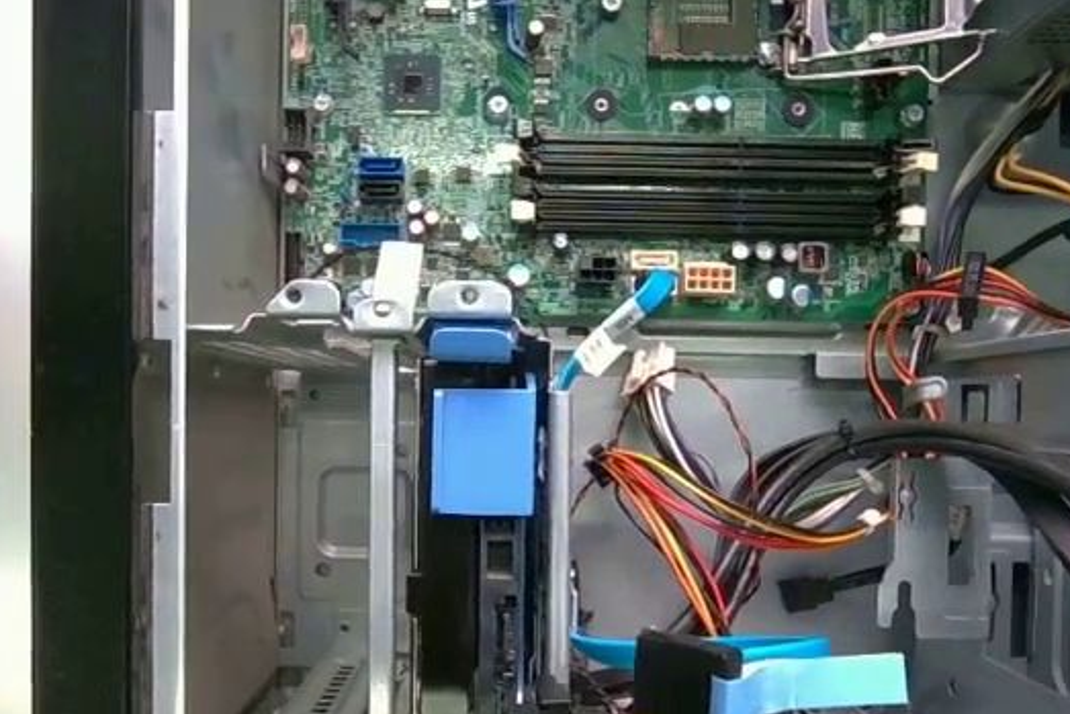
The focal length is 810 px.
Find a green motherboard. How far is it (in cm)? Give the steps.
Pixel: (551, 105)
Edge pixels: (287, 127), (925, 127)
Apparent span = 925 - 287 = 638 px
Real span: about 24.3 cm
Distance from the camera = focal length * real span / apparent span = 810 * 24.3 / 638 = 30.9 cm
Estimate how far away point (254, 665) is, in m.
0.27
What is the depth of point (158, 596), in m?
0.16
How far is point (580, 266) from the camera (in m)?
0.30
